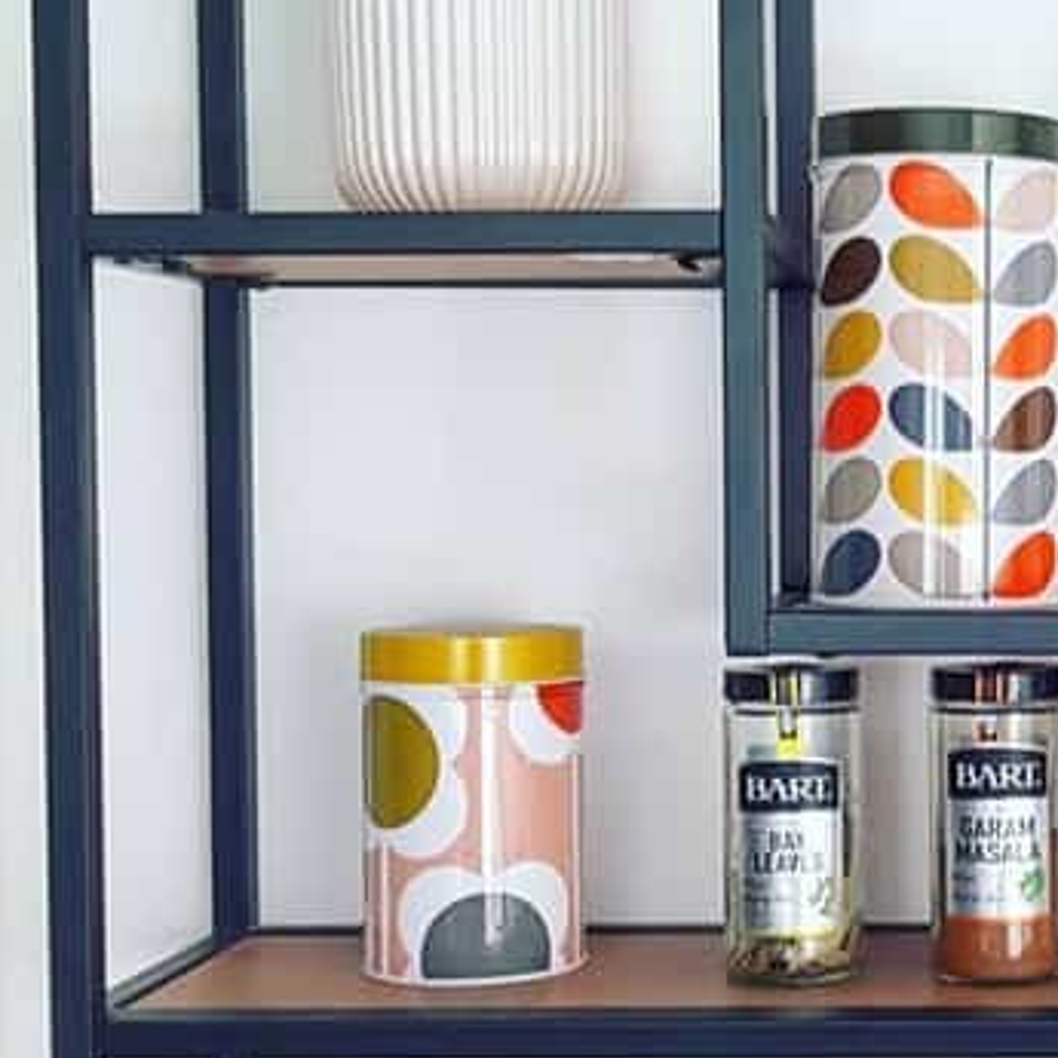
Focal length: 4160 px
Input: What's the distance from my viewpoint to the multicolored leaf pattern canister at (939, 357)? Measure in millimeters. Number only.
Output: 1442
